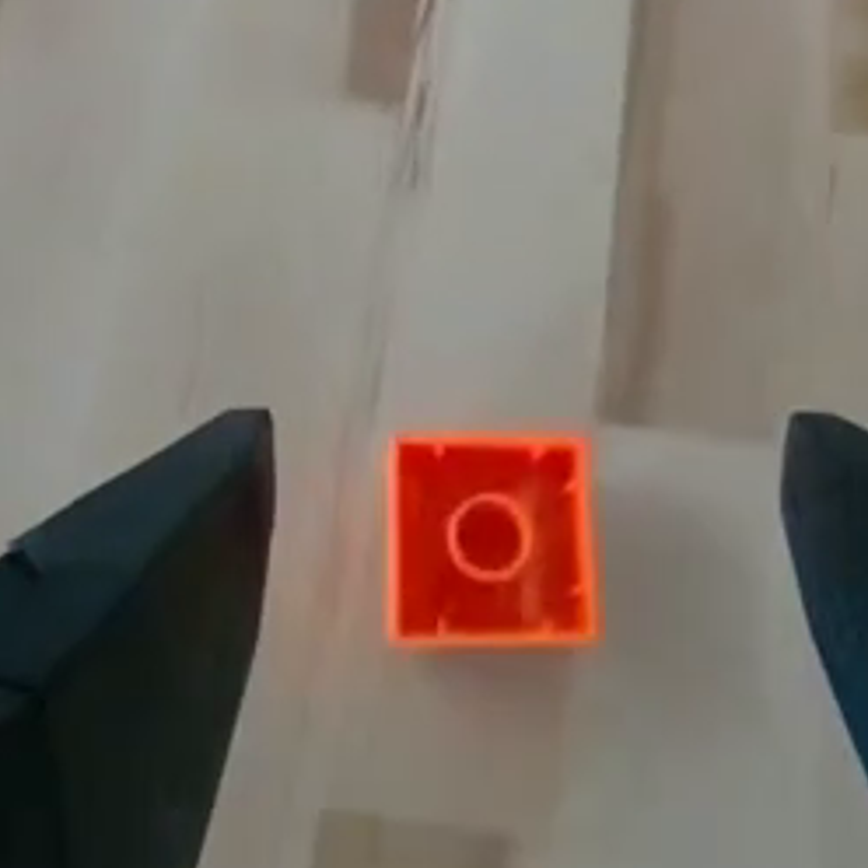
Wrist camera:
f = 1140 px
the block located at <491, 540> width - 31 millimetres
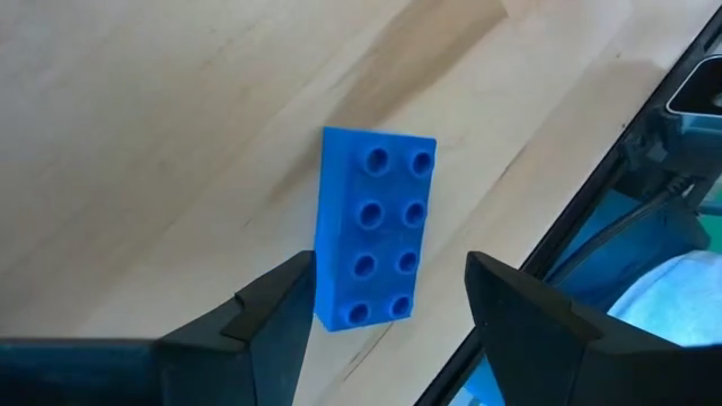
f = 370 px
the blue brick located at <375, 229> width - 34 millimetres
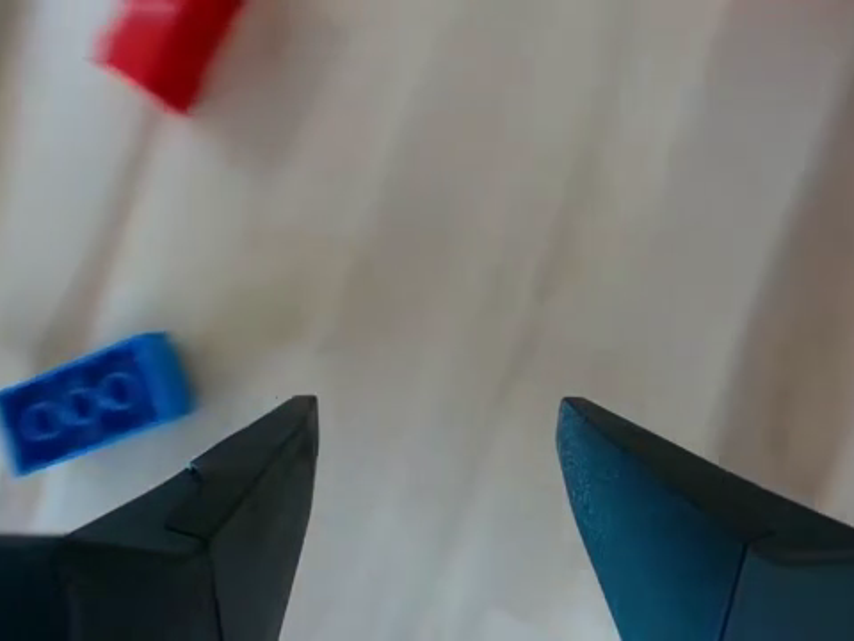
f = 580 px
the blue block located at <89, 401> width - 32 millimetres
